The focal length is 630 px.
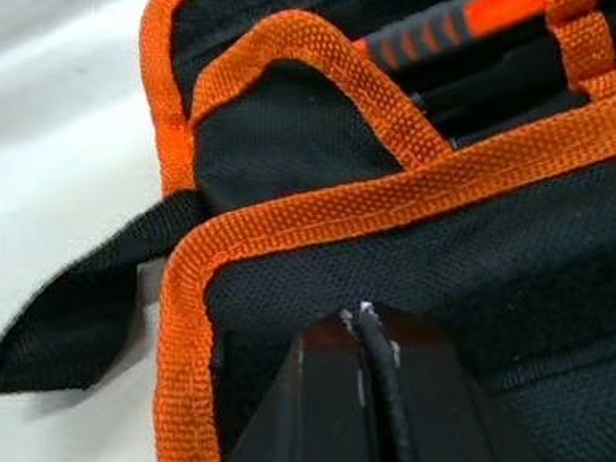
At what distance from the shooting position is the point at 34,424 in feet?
0.379

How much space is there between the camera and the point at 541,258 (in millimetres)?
96

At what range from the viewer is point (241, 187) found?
5.38 inches

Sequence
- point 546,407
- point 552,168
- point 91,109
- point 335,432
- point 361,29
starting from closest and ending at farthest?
point 335,432 < point 546,407 < point 552,168 < point 361,29 < point 91,109

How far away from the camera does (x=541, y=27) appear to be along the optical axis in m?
0.125

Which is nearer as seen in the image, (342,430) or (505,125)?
(342,430)

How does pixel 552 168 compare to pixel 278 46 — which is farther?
pixel 278 46

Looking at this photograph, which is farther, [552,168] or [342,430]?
[552,168]

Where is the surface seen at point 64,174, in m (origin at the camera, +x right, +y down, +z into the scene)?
(-0.064, -0.015, 0.164)

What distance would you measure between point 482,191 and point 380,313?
0.105 ft

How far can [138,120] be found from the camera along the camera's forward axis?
6.77 inches

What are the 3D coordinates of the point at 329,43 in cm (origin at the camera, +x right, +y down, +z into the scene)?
(0.4, -3.8, 13.2)

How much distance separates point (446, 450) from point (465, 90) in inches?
3.30

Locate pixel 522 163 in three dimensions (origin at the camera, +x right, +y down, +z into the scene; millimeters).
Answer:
(37, -11, 109)

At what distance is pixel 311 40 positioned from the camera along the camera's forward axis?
0.133 m

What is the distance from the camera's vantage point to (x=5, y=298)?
14.0 cm

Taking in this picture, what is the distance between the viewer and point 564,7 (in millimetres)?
123

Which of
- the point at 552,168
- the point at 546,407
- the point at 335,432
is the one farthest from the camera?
the point at 552,168

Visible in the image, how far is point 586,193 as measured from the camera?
102 millimetres

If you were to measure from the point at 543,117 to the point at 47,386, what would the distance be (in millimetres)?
106

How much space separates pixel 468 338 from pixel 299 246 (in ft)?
0.114
